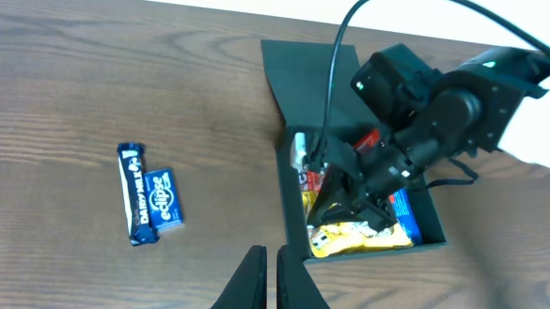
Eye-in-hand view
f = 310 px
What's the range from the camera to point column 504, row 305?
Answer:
46.9 cm
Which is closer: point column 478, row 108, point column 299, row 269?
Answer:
Point column 299, row 269
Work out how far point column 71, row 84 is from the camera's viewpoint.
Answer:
47.5 cm
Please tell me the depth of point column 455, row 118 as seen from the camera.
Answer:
24.2 cm
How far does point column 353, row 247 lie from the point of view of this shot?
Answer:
39.7 cm
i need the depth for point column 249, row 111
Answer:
52.3 cm
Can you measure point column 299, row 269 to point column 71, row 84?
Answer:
53.5 cm
